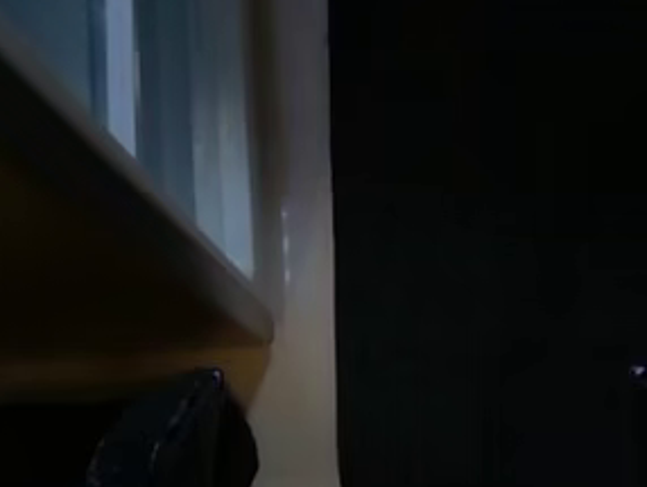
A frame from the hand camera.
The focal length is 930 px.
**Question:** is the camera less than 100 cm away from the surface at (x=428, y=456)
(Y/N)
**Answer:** Y

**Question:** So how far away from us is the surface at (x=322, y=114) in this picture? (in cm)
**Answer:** 79.9 cm

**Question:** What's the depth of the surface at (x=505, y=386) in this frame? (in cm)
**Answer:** 72.0 cm

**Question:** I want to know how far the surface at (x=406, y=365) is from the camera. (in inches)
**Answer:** 28.8 in

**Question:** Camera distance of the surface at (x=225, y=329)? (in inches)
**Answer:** 24.6 in

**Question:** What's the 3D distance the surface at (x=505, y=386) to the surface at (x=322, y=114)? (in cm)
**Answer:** 27.6 cm

